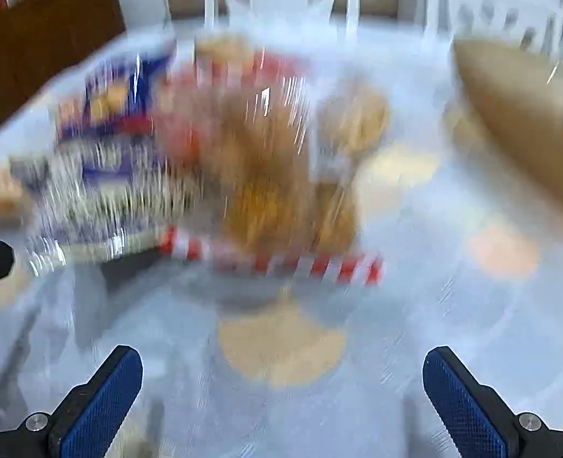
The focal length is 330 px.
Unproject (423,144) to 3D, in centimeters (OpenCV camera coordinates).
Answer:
(11.3, -6.9, 24.4)

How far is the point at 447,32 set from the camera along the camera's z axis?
0.601m

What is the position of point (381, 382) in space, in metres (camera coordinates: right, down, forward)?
(0.045, 0.067, 0.133)

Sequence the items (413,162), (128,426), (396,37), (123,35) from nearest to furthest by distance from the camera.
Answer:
(128,426) < (413,162) < (396,37) < (123,35)

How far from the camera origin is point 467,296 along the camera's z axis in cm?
15.8

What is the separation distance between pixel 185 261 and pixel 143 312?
0.124 feet

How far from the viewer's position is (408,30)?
512 mm

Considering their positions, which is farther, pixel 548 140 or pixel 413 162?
pixel 413 162

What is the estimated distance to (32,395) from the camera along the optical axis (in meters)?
0.126

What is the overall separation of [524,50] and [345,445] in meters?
0.434

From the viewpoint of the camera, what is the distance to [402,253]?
17.9cm

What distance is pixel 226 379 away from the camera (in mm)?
137

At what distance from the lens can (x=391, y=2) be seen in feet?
4.483

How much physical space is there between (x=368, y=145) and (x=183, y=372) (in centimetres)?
19.7

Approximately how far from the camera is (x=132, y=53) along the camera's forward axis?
1.649 ft

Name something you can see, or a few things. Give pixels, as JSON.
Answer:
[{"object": "red-and-white-edged bag", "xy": [270, 195]}]

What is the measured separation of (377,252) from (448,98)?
22.0 cm

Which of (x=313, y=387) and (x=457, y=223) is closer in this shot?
(x=313, y=387)
